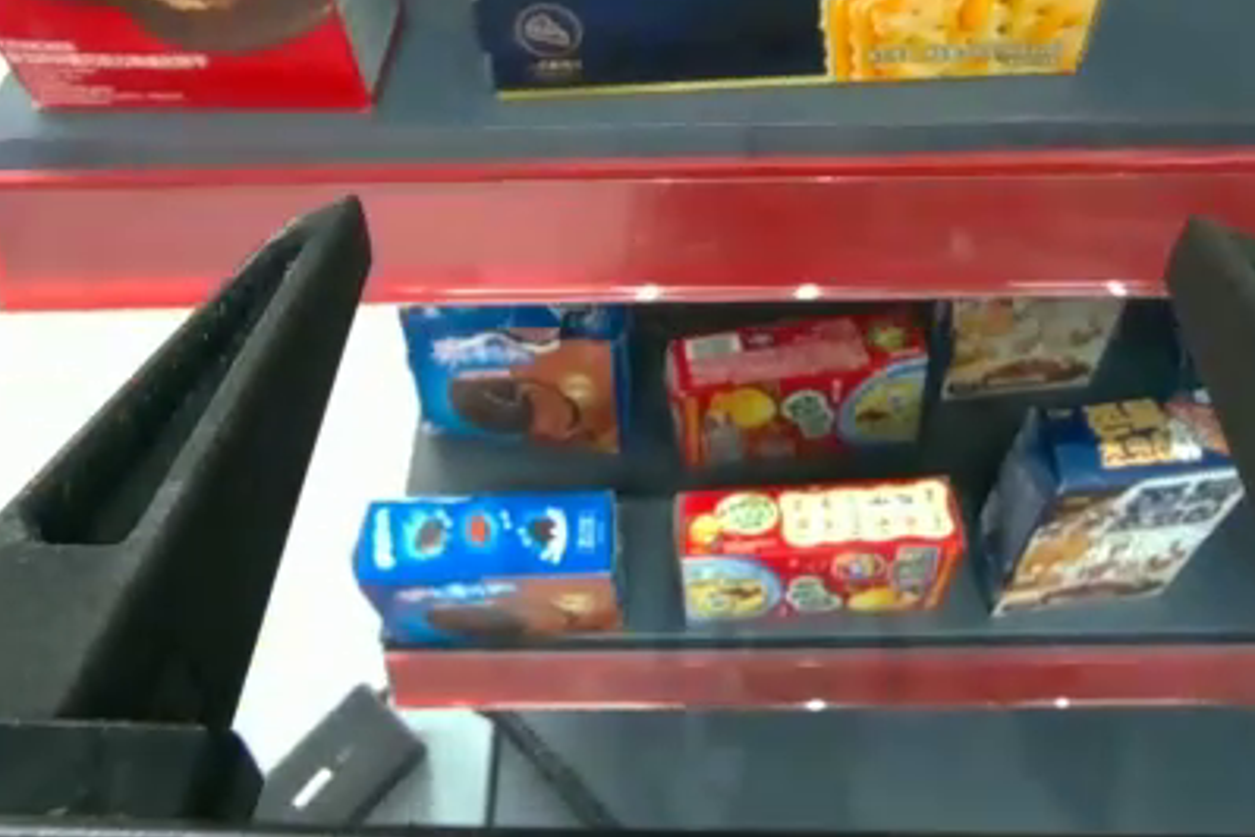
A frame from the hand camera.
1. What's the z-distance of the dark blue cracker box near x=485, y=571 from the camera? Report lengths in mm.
513 mm
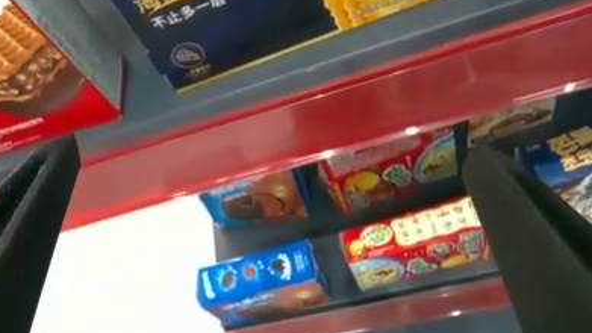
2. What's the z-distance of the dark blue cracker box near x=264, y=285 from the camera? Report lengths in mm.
521 mm
